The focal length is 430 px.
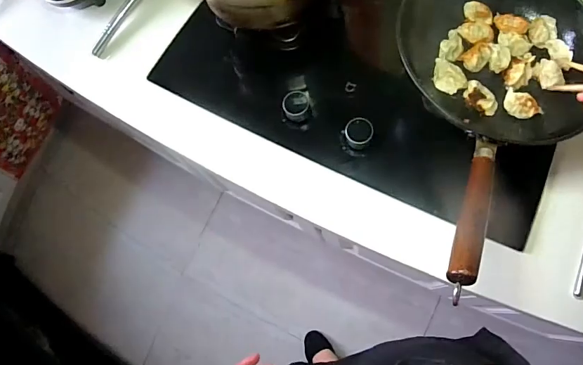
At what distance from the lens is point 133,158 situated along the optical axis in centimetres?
153.0

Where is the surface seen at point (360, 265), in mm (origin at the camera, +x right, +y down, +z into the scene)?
(187, 235, 1197)

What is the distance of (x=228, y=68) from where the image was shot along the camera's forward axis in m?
0.93

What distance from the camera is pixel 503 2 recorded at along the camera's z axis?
602 mm

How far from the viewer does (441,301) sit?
1186mm

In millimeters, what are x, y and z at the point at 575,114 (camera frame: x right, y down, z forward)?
(419, -100, 539)

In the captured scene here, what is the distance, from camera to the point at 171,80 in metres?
0.77

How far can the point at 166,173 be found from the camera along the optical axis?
1.41 meters

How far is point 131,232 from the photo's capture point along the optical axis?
1.43 meters

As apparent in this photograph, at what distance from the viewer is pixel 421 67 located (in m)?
0.57

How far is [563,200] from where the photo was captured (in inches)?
23.19
